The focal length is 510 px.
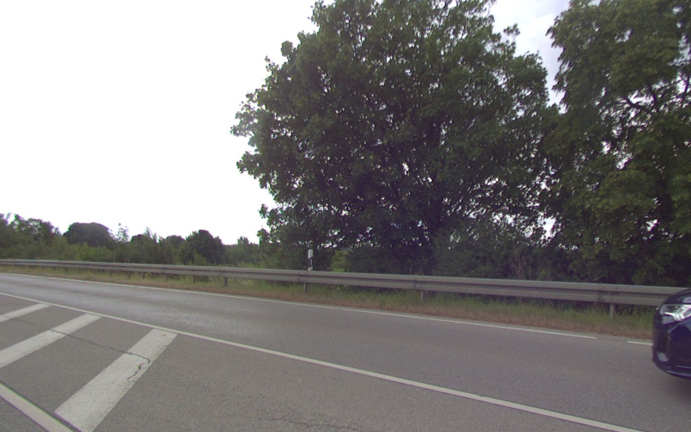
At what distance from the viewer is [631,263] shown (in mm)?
11573

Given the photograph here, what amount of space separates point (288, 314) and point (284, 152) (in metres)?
6.41

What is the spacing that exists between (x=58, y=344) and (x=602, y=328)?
836cm

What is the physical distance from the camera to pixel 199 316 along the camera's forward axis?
10.8 m

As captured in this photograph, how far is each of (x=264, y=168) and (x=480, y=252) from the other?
27.0ft

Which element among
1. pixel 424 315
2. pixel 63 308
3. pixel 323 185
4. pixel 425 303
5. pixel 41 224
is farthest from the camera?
pixel 41 224

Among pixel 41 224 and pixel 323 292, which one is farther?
pixel 41 224

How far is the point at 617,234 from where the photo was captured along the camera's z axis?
11.1 m

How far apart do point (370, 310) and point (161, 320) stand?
4172 millimetres

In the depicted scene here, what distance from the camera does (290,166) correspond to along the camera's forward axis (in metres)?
16.2

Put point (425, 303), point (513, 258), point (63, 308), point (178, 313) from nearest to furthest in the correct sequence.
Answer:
point (425, 303), point (178, 313), point (513, 258), point (63, 308)

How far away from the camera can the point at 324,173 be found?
52.4 ft

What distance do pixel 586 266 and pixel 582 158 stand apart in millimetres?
2967

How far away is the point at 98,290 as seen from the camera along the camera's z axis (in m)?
18.0

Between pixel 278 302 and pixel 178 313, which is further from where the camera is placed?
pixel 278 302

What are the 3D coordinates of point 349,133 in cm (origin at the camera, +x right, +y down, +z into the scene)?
(14, -229, 1459)

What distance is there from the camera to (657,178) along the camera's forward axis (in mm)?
10958

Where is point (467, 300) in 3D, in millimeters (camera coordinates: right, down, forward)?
(2913, 1947, 11850)

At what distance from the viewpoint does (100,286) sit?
20027 mm

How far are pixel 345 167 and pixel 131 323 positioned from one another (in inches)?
304

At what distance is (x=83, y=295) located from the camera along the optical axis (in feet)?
53.1

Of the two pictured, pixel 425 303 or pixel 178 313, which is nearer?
pixel 425 303

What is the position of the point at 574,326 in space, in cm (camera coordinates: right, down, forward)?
(377, 176, 802)
